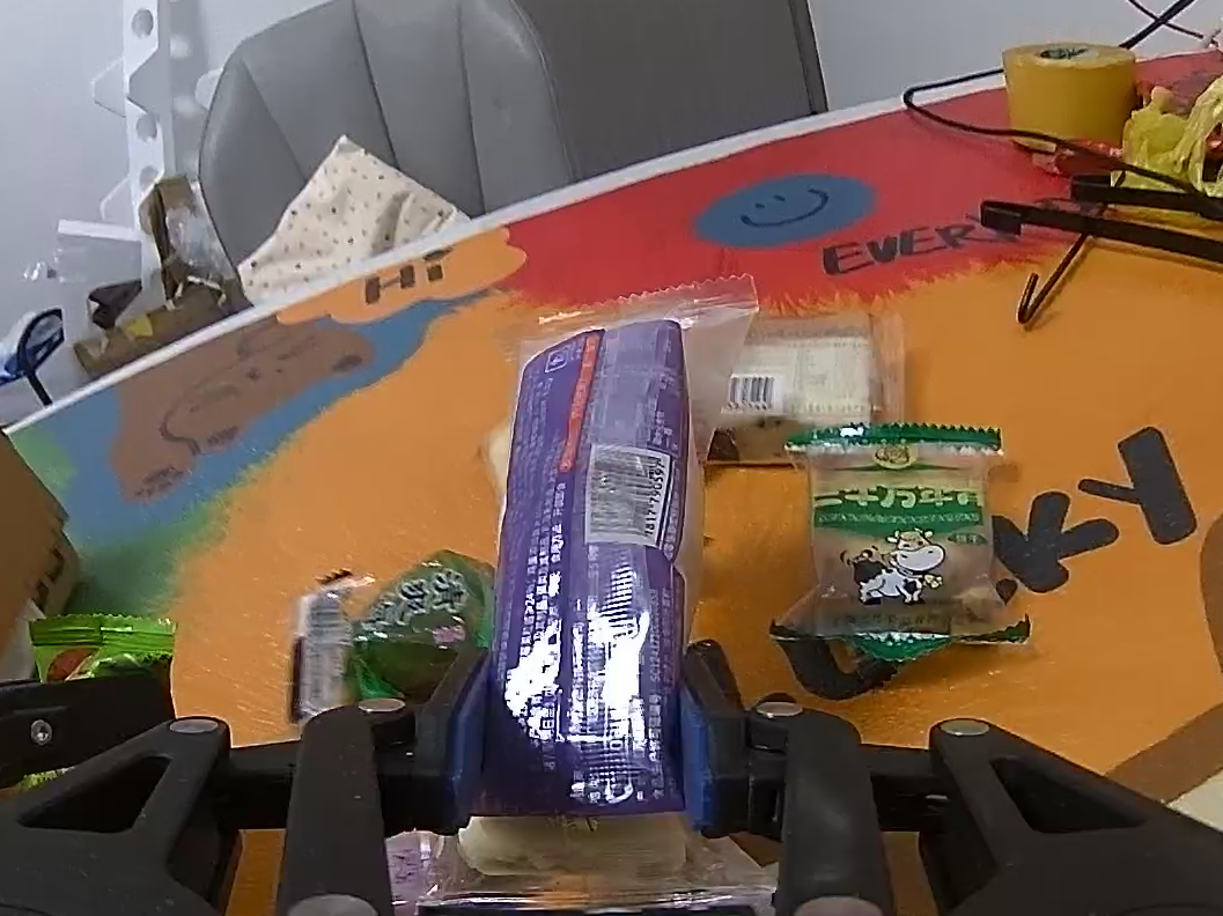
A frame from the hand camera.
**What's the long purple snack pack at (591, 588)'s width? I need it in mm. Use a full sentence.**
The span of the long purple snack pack at (591, 588) from edge to edge is 30 millimetres.

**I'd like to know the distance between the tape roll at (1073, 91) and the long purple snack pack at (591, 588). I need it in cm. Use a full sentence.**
Between the tape roll at (1073, 91) and the long purple snack pack at (591, 588), the distance is 42.4 centimetres.

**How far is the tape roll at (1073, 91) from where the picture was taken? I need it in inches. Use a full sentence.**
The depth of the tape roll at (1073, 91) is 15.2 inches.

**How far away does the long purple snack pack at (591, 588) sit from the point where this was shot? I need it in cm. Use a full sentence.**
The long purple snack pack at (591, 588) sits 13.5 centimetres from the camera.

